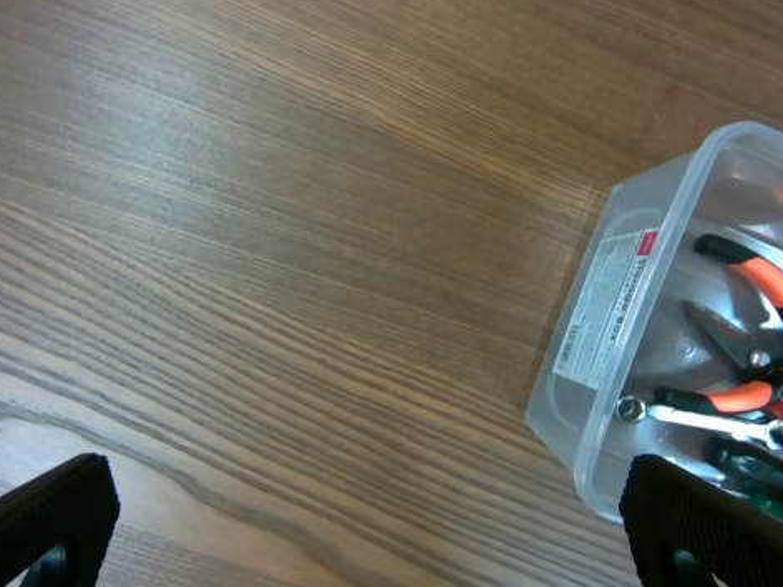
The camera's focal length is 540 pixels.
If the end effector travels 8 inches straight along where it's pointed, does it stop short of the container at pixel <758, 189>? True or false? True
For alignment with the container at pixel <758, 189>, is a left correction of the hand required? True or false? False
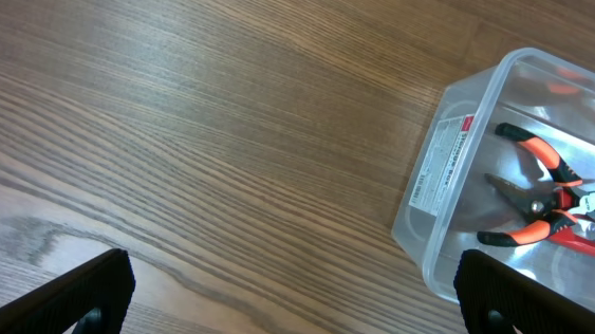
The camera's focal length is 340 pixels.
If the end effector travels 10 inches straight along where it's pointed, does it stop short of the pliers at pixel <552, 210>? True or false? False
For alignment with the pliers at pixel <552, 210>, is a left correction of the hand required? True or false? False
